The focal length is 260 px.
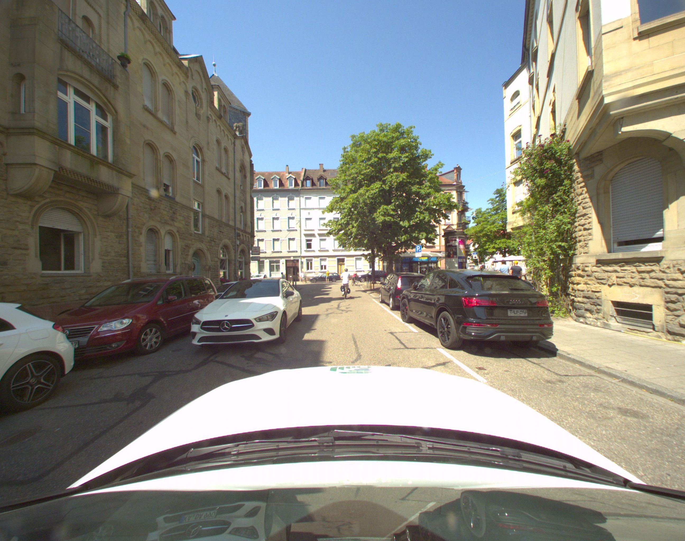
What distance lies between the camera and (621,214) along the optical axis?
605cm

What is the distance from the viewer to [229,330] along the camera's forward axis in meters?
4.83

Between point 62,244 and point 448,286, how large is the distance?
12.5 meters

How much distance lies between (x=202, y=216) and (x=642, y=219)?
19.3 metres

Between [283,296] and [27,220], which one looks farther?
[27,220]

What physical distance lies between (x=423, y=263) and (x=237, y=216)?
17.5 metres

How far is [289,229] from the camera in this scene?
43.7 m

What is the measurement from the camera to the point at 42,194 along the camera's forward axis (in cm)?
709

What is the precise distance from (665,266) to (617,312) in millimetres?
1534

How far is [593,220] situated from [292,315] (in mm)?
8116

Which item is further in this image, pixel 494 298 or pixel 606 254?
pixel 606 254

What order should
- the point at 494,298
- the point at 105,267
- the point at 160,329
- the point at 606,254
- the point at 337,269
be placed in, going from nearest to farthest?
the point at 494,298 < the point at 160,329 < the point at 606,254 < the point at 105,267 < the point at 337,269

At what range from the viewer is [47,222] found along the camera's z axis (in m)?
7.74

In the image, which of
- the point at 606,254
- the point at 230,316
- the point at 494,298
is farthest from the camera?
the point at 606,254

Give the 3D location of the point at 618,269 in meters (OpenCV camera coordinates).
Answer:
(6.24, 0.00, 5.90)

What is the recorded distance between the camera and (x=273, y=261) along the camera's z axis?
4353cm

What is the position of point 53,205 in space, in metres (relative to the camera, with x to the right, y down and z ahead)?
(-8.89, -1.91, 7.76)

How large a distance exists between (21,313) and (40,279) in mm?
6074

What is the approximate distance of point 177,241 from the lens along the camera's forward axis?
44.6ft

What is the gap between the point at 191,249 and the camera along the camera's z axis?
14978 mm

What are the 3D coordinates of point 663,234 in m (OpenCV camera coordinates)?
(6.30, -0.67, 5.11)

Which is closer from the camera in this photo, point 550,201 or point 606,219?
point 606,219

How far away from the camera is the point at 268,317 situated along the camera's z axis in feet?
17.0
